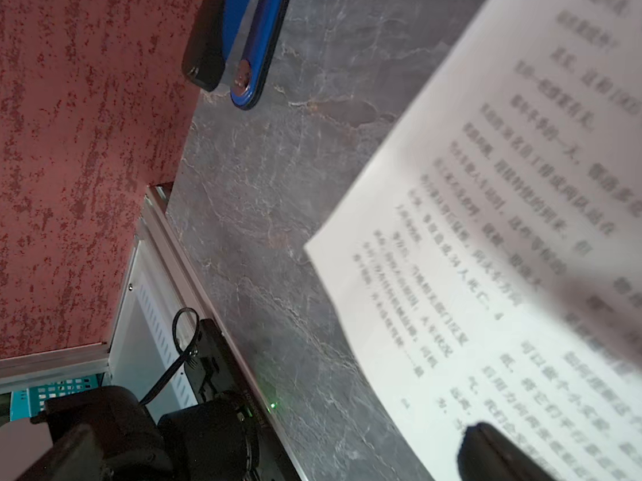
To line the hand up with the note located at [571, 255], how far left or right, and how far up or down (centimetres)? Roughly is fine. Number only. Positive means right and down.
(+12, -1)
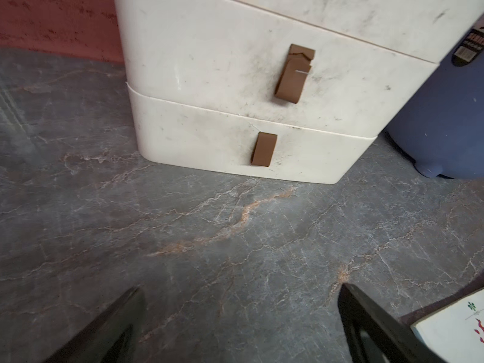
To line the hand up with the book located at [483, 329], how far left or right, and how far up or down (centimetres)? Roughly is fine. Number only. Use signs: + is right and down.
(+24, +13)
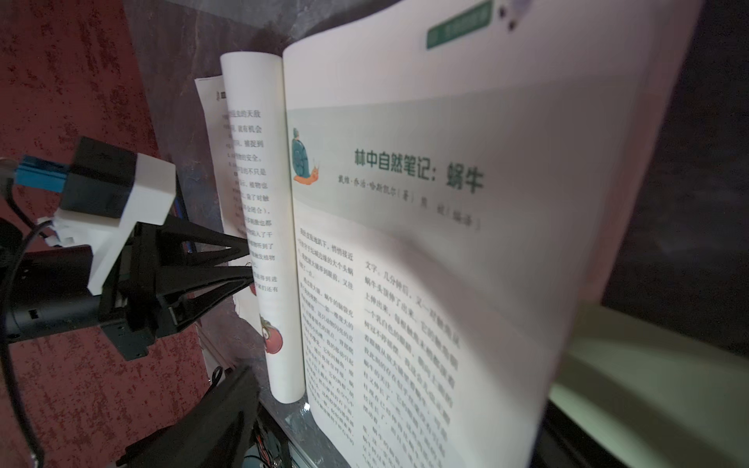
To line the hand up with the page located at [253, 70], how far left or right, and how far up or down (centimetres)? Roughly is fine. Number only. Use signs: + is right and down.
(-7, -10)
